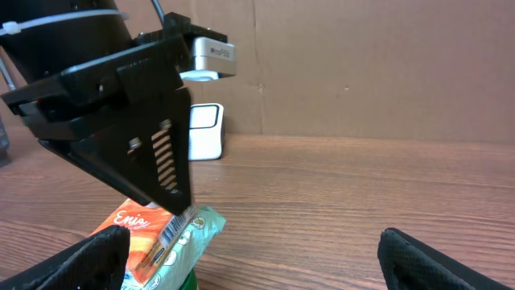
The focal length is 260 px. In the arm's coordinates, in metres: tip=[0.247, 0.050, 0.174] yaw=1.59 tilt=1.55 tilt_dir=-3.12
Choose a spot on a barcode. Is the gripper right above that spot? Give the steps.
Barcode: at (175, 225)
Spot straight below the gripper: below the picture
Gap right in the picture ≈ -0.064 m
Gap up in the picture ≈ 0.079 m
Picture right, in the arm's axes = (cos(yaw), sin(yaw)) = (cos(1.59), sin(1.59)) = (-0.019, 1.000)
Picture up, in the arm's axes = (-sin(yaw), cos(yaw)) = (-1.000, -0.019)
Move = gap right * picture right + gap up * picture up = -0.064 * (-0.019, 1.000) + 0.079 * (-1.000, -0.019) = (-0.078, -0.066) m
New position = tip + move = (0.247, 0.050) + (-0.078, -0.066) = (0.169, -0.016) m
Distance to move = sqrt((-0.078)^2 + (-0.066)^2) = 0.102 m
Lined up (within 0.02 m)? 0.102 >= 0.02, so no
